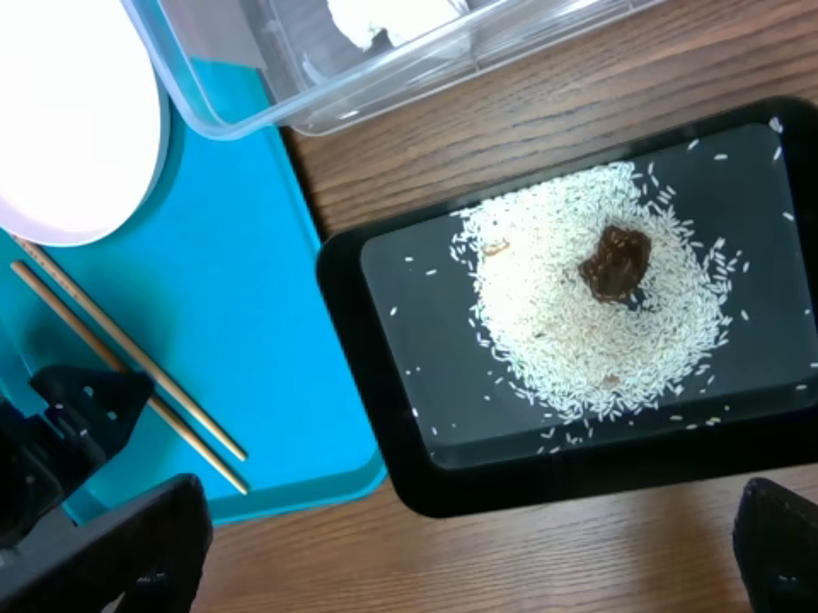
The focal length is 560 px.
[request] What's the minimum gripper opening that fits around the rice at (570, 339)?
[reply] I'd estimate 5.1 in.
[request] How far away from the viewer does the rice at (570, 339) sit?
[reply] It's about 13.1 in away.
